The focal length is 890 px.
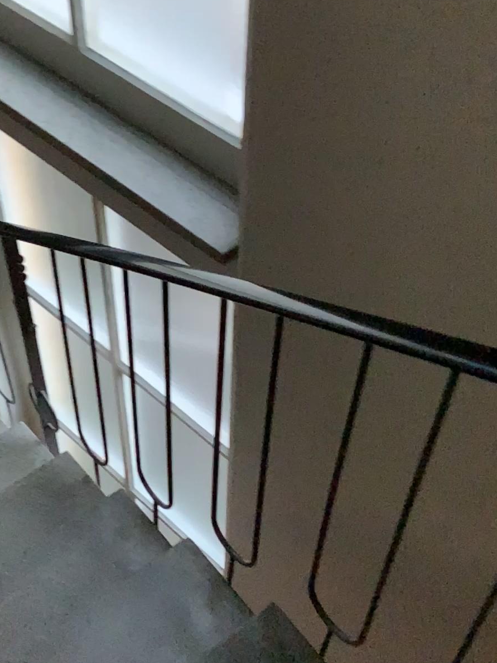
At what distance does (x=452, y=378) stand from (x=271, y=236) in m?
0.46

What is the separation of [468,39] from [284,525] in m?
1.52

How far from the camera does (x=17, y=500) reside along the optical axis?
2.65 metres

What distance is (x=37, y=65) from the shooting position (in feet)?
8.51

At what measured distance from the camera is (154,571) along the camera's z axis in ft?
6.95

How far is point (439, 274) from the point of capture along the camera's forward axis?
154 cm

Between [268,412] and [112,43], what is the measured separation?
110 centimetres

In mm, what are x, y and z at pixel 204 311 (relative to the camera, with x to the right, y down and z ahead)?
(-112, -50, 2280)

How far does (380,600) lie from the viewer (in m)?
2.25

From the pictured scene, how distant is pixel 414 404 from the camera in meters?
1.81

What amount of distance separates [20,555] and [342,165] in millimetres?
1414

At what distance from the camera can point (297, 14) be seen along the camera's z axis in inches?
57.3

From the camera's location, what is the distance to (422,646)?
2.22 m

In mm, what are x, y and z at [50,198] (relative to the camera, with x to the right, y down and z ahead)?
(-760, -508, 3388)

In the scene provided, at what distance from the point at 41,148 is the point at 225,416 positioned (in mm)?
926

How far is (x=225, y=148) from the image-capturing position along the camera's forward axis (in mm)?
2148

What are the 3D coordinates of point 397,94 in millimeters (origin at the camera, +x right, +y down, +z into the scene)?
(232, -369, 1391)
